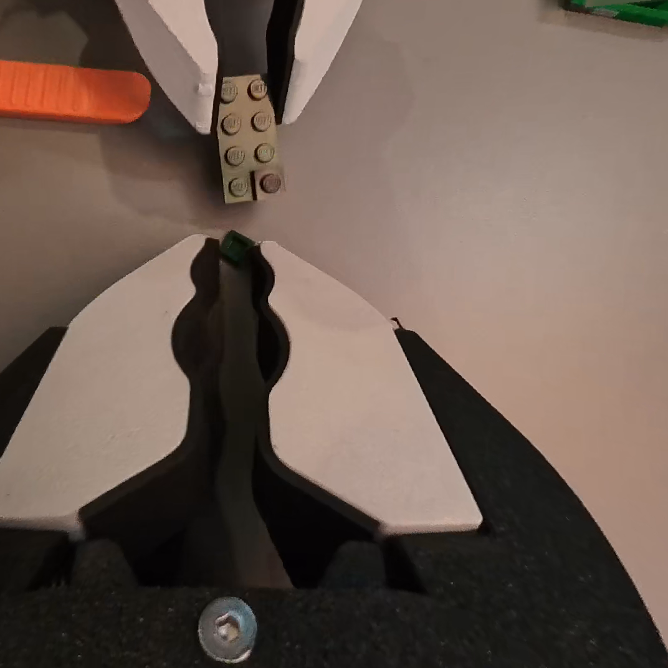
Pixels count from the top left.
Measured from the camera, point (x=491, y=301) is 16cm away.
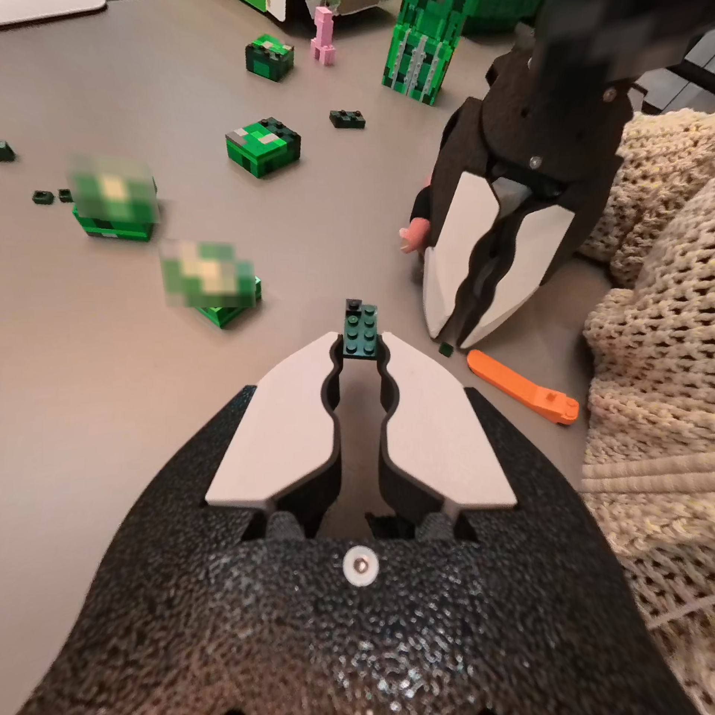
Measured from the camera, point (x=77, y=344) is 15cm away.
